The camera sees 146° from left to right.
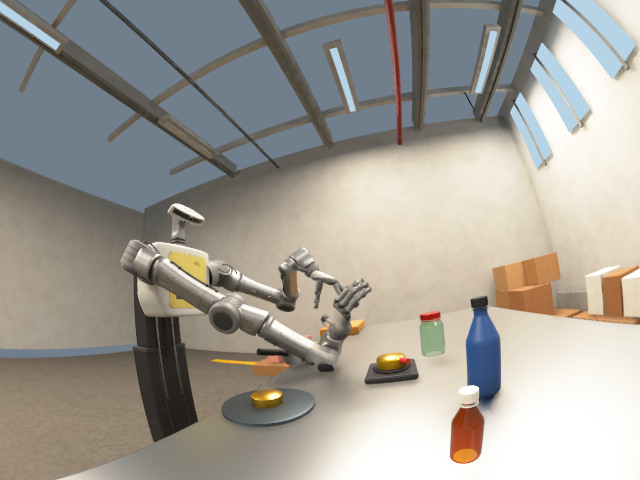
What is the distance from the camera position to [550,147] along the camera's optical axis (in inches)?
115.66

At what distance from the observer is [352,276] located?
184.19 inches

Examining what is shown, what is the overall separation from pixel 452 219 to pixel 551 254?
2025mm

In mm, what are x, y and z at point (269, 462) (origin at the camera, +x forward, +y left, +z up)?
(237, 67, -297)

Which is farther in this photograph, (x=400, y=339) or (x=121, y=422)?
(x=121, y=422)

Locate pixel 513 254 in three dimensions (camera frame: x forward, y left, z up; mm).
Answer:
(3817, -3712, -278)

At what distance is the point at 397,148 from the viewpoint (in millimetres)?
4897

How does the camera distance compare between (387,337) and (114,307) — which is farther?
(114,307)

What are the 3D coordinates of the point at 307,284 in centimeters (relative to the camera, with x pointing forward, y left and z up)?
(490.2, 24.7, -87.9)

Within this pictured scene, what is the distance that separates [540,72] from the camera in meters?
2.375

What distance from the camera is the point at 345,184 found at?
16.656ft

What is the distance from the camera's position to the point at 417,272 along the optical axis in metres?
4.340

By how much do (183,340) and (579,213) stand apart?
897.9cm

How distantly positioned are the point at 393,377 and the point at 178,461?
469 millimetres

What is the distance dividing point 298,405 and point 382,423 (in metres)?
0.178

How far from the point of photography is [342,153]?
5238 mm

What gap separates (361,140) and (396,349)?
5098mm

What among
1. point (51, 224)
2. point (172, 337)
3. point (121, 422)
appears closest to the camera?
point (172, 337)

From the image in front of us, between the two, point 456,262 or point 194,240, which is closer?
point 456,262

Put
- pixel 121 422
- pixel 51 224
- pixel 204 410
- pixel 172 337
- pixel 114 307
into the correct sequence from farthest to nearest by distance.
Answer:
1. pixel 114 307
2. pixel 51 224
3. pixel 204 410
4. pixel 121 422
5. pixel 172 337

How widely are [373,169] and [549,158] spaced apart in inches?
143.94

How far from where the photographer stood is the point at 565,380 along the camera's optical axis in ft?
0.748

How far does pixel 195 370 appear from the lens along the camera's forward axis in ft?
11.246
